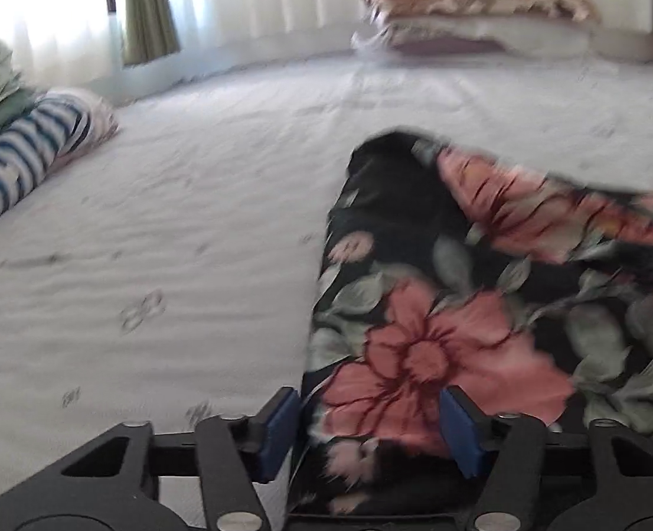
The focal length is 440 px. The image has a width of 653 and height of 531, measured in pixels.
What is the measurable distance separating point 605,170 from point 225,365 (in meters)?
0.395

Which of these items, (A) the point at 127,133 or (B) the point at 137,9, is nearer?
(A) the point at 127,133

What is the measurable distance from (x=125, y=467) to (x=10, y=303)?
0.332 metres

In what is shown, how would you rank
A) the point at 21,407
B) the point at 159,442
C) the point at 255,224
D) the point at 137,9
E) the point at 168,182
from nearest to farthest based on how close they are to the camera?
the point at 159,442 < the point at 21,407 < the point at 255,224 < the point at 168,182 < the point at 137,9

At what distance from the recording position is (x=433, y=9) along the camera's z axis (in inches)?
42.42

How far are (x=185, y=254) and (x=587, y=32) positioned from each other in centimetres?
133.0

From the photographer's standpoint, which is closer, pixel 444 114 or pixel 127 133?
pixel 444 114

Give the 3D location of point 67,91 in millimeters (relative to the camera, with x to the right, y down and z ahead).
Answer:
(-586, -390, 807)

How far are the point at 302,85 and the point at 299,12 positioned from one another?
2.526 feet

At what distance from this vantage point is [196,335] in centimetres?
23.5

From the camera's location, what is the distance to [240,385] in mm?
198

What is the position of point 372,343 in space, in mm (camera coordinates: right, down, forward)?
(19, 33, 183)

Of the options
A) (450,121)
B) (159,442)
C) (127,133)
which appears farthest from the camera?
(127,133)

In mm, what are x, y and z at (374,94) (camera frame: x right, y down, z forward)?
(84, -321, 784)

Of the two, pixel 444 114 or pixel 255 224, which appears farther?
pixel 444 114

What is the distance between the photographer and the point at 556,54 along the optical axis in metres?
1.083

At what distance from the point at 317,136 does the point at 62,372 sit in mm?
421

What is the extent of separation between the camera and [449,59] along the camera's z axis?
1135 mm

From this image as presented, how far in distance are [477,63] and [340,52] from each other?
0.676m

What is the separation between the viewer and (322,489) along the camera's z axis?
0.128 meters

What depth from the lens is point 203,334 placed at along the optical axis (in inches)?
9.27

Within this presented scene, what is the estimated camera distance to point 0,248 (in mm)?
425

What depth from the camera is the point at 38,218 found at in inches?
19.16
